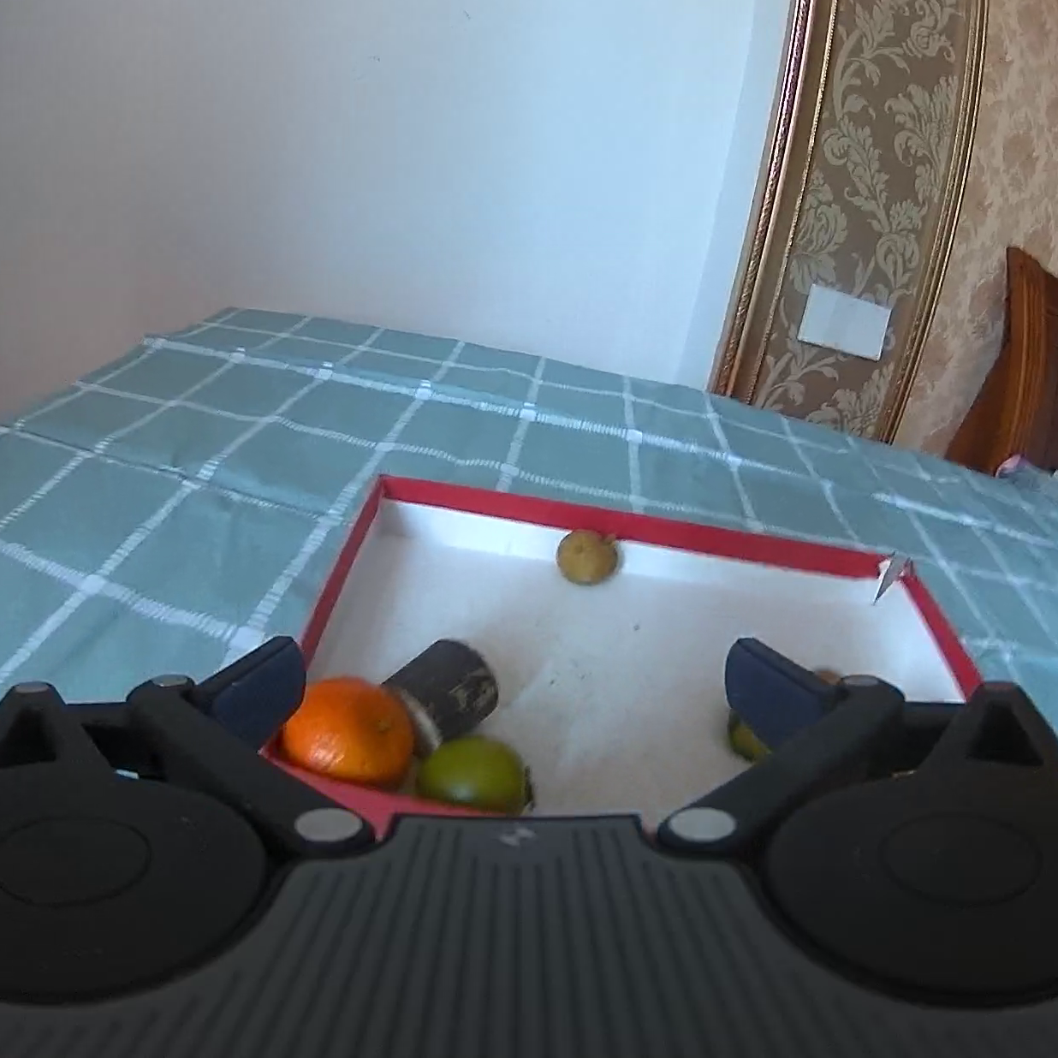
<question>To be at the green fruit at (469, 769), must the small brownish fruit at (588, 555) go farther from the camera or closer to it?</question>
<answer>closer</answer>
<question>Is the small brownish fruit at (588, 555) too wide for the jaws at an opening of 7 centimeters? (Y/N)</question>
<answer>N</answer>
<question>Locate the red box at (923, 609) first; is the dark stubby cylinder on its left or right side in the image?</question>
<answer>left</answer>
